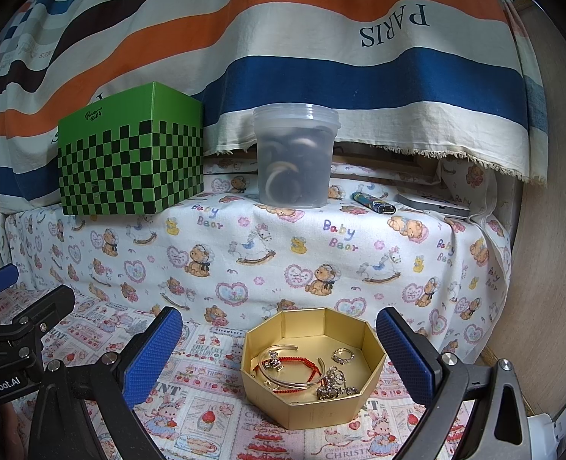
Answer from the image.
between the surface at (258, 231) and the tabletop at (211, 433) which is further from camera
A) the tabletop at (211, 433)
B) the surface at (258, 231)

B)

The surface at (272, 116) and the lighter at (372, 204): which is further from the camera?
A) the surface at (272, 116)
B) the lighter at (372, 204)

B)

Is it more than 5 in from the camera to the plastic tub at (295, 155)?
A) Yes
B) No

A)

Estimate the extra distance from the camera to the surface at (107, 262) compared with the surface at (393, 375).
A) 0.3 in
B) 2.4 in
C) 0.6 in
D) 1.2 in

B)

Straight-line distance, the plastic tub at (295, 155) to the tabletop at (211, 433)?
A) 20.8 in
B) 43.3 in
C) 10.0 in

C)

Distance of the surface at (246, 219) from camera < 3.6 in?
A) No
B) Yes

A)

